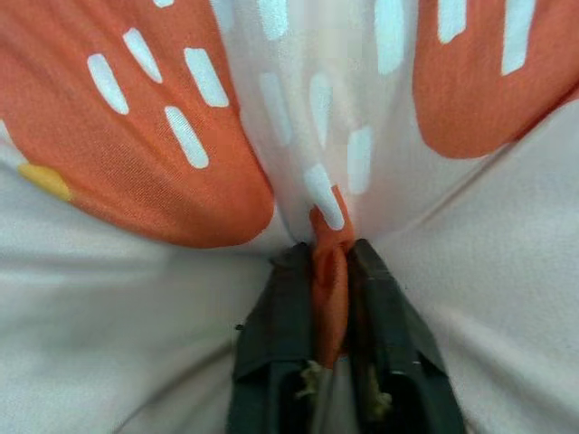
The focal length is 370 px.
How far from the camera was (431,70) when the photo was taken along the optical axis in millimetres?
76

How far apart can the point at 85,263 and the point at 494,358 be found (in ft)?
0.319

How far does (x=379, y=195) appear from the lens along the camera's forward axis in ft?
0.295

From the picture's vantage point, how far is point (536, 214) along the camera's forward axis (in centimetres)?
8.0

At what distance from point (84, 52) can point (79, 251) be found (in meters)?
0.045

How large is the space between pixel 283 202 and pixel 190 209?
0.074 ft

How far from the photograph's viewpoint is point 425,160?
0.084m

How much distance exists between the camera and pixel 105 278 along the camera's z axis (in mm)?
91

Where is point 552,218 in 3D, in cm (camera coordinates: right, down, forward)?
(5.7, 0.1, 7.9)

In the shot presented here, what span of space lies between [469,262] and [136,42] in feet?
0.298

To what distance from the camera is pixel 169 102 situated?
0.084 metres

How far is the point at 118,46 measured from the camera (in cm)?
8.2

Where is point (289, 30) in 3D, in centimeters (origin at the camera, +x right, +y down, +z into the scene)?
(0.0, -3.7, 7.4)

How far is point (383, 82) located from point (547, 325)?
6.2cm

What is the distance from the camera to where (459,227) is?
8.7 centimetres

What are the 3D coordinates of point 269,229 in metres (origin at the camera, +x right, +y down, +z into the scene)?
(-0.005, 0.004, 0.094)

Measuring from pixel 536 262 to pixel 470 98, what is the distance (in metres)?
0.038

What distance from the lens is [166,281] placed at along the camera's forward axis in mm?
94
